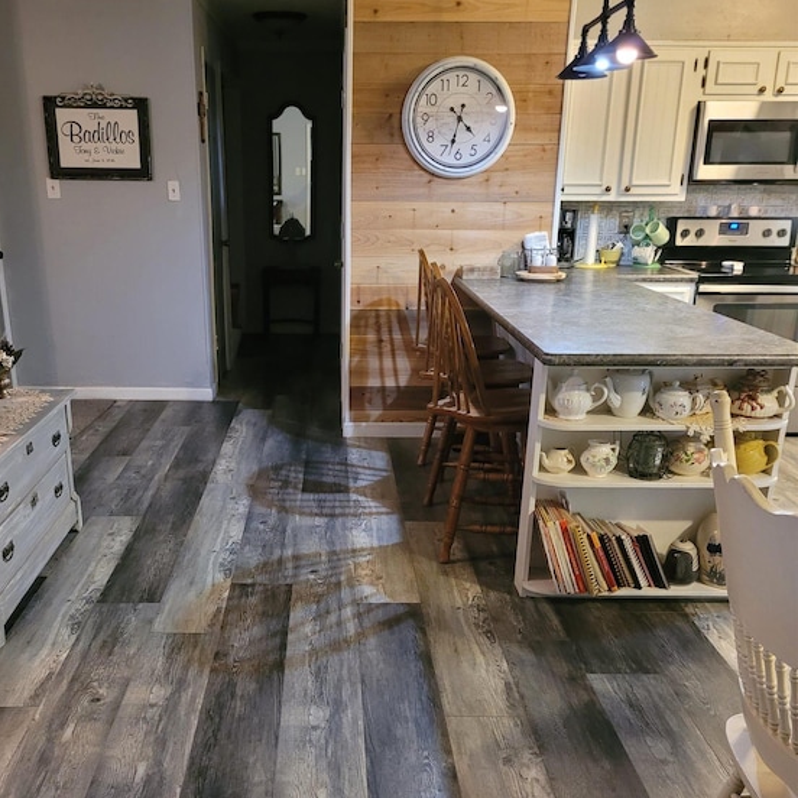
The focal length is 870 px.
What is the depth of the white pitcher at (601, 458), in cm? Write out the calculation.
Edge pixels: (579, 458), (618, 458)
Real size ≈ 12.8 cm
Size in pixels = 618 - 579 = 39 px
Depth = focal length * real size / size in pixels = 870 * 12.8 / 39 = 285.5 cm
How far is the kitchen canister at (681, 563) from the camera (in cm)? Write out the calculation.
Edge pixels: (681, 540), (681, 586)
Real size ≈ 15.4 cm
Size in pixels = 586 - 540 = 46 px
Depth = focal length * real size / size in pixels = 870 * 15.4 / 46 = 291.3 cm
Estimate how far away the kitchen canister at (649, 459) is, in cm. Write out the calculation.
Edge pixels: (646, 431), (646, 480)
Real size ≈ 15.9 cm
Size in pixels = 480 - 431 = 49 px
Depth = focal length * real size / size in pixels = 870 * 15.9 / 49 = 282.3 cm
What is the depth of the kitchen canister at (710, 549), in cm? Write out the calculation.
Edge pixels: (708, 513), (715, 587)
Real size ≈ 25.3 cm
Size in pixels = sqrt((715 - 708)^2 + (587 - 513)^2) = 74 px
Depth = focal length * real size / size in pixels = 870 * 25.3 / 74 = 297.4 cm
